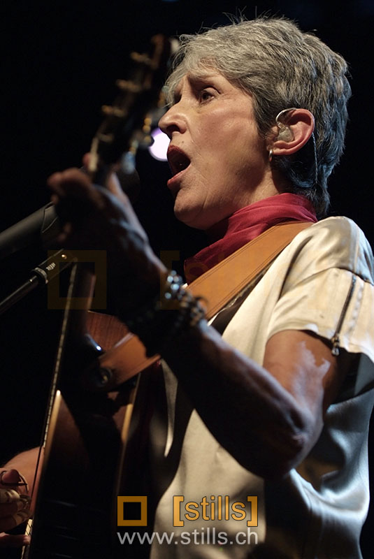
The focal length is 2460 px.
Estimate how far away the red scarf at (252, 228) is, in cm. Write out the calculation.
Endpoints: (183, 268), (311, 205)
Actual size ≈ 15.6 cm
Size in the image = √((311 − 183)² + (268 − 205)²) = 143 px
Distance from the camera = focal length × actual size ÷ size in the image = 2460 × 15.6 ÷ 143 = 268.4 cm
